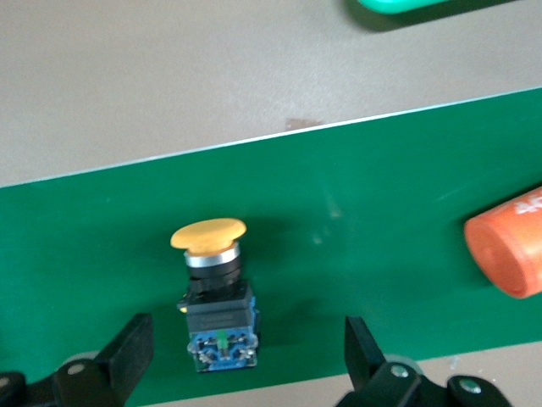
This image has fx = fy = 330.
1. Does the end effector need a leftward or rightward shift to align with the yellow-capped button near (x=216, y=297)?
left
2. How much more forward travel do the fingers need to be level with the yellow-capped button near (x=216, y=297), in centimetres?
0.6 cm
